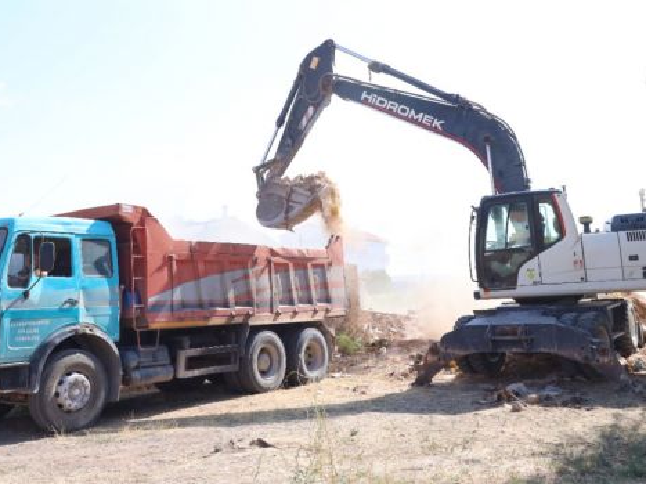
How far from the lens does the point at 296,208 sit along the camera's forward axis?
14068mm

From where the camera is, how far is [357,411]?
30.1 feet

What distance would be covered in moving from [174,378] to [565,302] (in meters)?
6.00

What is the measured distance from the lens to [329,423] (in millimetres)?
8142

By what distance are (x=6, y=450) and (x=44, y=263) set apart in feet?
7.01

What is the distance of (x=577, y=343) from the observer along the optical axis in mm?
9463

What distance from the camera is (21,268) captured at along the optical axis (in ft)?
27.3

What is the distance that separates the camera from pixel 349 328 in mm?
16598

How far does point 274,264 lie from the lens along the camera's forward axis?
468 inches

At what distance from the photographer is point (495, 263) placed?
10873 mm

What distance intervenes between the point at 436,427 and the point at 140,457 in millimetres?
3164

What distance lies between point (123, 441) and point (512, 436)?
13.7ft

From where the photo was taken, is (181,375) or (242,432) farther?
(181,375)

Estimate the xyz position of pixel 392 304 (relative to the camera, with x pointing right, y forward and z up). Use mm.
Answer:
(3239, 33492, -2954)

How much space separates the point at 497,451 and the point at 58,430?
16.8 feet

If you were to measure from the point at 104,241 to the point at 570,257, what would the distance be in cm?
661

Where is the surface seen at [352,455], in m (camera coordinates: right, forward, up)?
(0.26, 6.50, -1.95)

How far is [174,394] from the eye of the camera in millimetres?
11913

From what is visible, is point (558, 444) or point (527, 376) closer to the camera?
point (558, 444)

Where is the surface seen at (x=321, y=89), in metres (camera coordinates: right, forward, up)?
(-0.03, 14.27, 3.07)

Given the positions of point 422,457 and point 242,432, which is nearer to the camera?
point 422,457

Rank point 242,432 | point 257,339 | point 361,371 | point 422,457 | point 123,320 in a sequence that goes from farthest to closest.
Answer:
point 361,371
point 257,339
point 123,320
point 242,432
point 422,457

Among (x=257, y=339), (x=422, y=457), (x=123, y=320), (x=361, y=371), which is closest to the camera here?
(x=422, y=457)
